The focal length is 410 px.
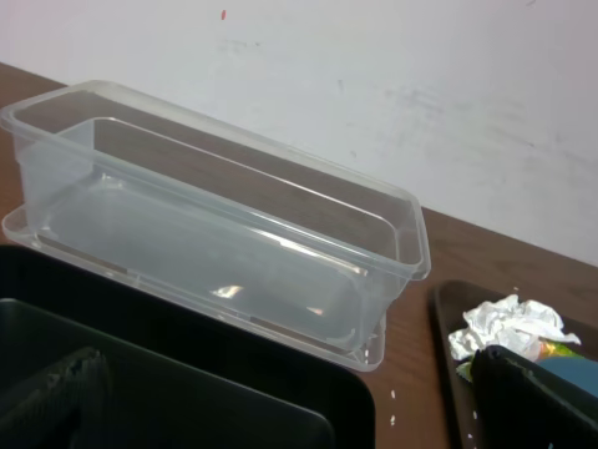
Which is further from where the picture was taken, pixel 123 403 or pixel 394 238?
pixel 394 238

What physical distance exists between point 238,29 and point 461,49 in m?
0.289

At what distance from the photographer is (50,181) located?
318 millimetres

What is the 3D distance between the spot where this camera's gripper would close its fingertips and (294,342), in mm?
231

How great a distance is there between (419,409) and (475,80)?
422mm

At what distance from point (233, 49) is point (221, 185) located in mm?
239

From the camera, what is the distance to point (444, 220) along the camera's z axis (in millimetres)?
609

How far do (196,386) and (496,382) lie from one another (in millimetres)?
223

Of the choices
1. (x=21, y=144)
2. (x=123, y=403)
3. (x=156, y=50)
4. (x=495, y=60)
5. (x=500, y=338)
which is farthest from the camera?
(x=156, y=50)

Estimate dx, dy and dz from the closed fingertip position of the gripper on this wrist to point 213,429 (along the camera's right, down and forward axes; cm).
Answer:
(-4.9, 9.1, 14.9)

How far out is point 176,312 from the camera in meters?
0.260

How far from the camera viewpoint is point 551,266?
0.591 m

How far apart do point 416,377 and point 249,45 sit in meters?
0.451

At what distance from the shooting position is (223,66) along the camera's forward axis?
1.834 ft

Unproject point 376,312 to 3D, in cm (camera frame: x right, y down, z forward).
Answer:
(5.9, 6.7, 31.1)

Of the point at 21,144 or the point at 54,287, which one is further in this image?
the point at 21,144

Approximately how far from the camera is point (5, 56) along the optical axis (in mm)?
591

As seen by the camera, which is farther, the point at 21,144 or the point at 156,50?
the point at 156,50

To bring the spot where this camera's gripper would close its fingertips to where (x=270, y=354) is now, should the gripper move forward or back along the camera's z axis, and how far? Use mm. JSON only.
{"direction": "forward", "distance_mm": 167}

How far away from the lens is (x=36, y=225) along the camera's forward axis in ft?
1.105

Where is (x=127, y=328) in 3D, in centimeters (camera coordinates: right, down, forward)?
(-11.6, 7.0, 27.0)

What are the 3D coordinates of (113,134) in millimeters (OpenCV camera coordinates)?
(-182, -89, 392)

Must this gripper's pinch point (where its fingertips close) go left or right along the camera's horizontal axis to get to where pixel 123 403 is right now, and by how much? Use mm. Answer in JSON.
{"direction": "left", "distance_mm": 103}

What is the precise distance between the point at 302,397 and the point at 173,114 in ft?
0.925

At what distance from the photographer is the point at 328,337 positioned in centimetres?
33.2

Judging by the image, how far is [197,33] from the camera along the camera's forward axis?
54.2 centimetres

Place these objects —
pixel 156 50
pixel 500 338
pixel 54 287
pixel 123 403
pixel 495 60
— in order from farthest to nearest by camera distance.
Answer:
pixel 156 50
pixel 495 60
pixel 500 338
pixel 54 287
pixel 123 403
